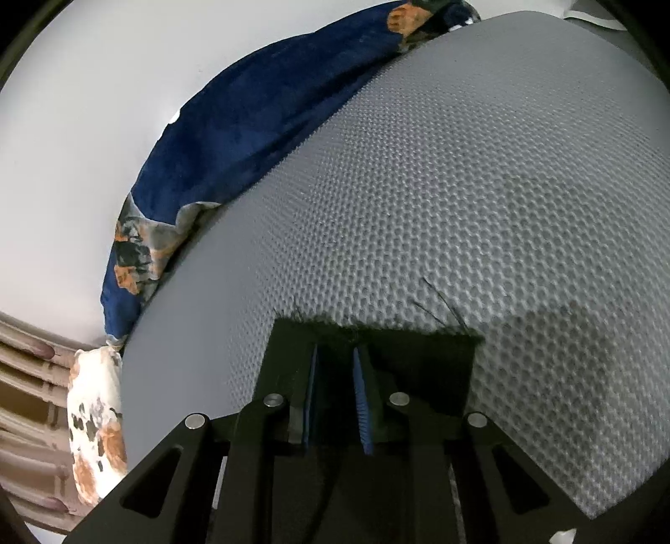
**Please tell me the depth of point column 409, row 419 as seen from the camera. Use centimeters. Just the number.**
6.6

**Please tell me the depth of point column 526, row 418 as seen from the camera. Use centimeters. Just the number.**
6.8

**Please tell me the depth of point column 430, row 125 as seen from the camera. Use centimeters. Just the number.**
14.6

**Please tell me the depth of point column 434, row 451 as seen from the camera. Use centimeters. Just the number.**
5.2

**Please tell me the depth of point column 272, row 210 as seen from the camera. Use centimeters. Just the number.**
22.3

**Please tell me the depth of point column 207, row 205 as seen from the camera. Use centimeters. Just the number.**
28.7

